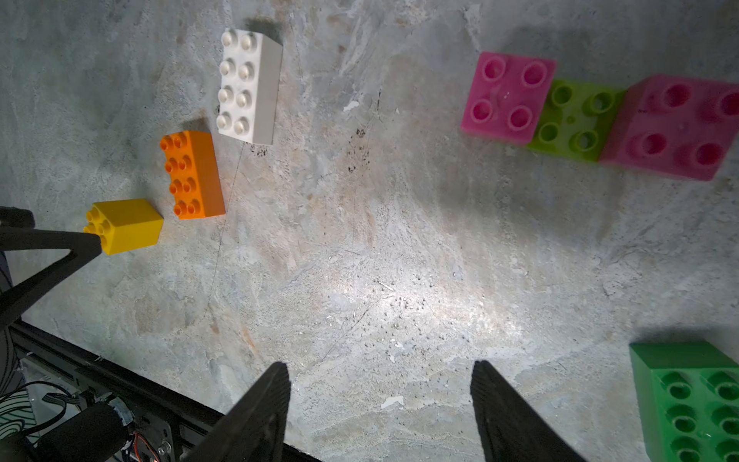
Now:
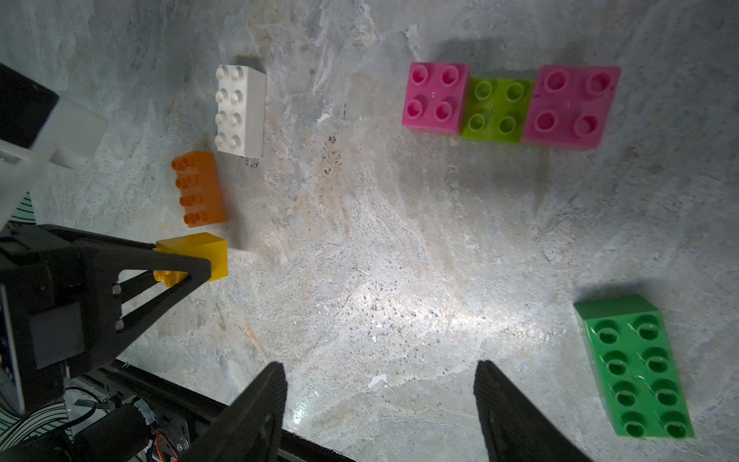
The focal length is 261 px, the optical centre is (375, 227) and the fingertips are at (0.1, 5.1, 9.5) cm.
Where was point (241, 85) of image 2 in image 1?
[254, 56]
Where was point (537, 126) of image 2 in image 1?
[641, 149]
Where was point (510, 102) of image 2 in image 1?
[596, 113]
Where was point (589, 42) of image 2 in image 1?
[696, 48]
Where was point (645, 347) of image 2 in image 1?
[719, 404]
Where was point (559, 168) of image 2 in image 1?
[635, 194]
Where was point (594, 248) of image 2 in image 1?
[662, 287]
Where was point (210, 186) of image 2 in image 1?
[206, 173]
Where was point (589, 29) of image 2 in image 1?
[698, 33]
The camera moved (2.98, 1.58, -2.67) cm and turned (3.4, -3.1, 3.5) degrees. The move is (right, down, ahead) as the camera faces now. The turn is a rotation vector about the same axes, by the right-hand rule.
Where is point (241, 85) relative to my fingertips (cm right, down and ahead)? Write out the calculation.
In image 1: (254, 56)
Lens distortion: small
Without the rotation = (254, 56) rotated by (-3.4, 3.1, -3.5) degrees = (265, 88)
Shift in x = 265 - 241 = 24 px
Pixels from centre = 265 - 375 = -110 px
Depth = (focal length × move right - pixels from centre × move ahead) / shift = (261 × 2.98 - (-110) × (-2.67)) / 24 = (777.78 - 293.7) / 24 = 484.08 / 24 = 20.2 cm
Right of the camera ≈ -10.5 cm
Down from the camera ≈ -10.3 cm
From the fingertips = (right, down, depth) - fingertips = (-10.5, -10.3, 20.2) - (0.1, 5.1, 9.5) = (-10.6, -15.4, 10.7) cm
Would closing now pinch that exact spot? no
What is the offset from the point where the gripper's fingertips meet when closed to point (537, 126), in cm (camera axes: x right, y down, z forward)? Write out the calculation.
In image 1: (641, 149)
Lens distortion: small
Without the rotation = (641, 149) rotated by (-3.4, 3.1, -3.5) degrees = (661, 145)
Shift in x = 661 - 537 = 124 px
Pixels from centre = 661 - 375 = 286 px
Depth = (focal length × move right - pixels from centre × move ahead) / shift = (261 × 2.98 - 286 × (-2.67)) / 124 = (777.78 - (-763.62)) / 124 = 1541.4 / 124 = 12.4 cm
Right of the camera ≈ 7.7 cm
Down from the camera ≈ -4.5 cm
From the fingertips = (right, down, depth) - fingertips = (7.7, -4.5, 12.4) - (0.1, 5.1, 9.5) = (7.6, -9.6, 2.9) cm
Would closing now pinch that exact spot? no
